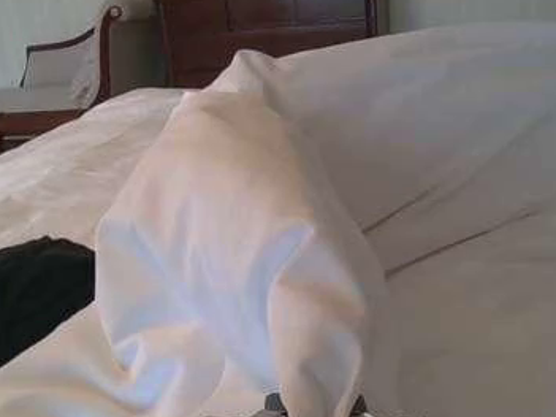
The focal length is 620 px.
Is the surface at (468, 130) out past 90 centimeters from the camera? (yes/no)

no

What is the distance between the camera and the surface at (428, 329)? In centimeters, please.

It's about 41.9 centimeters away.

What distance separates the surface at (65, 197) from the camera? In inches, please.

Roughly 39.4 inches from the viewpoint.

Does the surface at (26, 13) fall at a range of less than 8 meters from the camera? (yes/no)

yes

